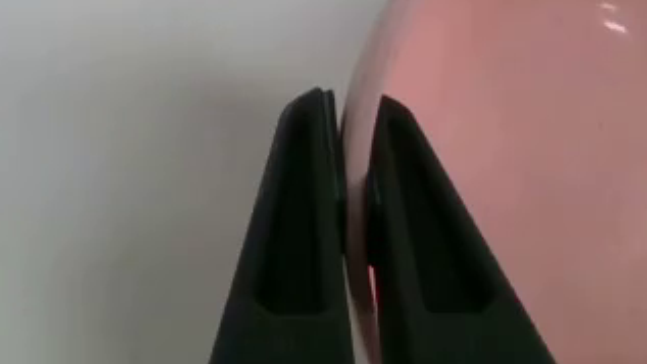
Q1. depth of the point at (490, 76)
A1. 16.2 centimetres

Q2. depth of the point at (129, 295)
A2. 19.7 centimetres

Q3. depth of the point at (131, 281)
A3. 19.9 centimetres

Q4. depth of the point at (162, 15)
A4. 22.7 centimetres

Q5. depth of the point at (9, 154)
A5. 19.6 centimetres

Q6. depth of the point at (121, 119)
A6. 21.1 centimetres

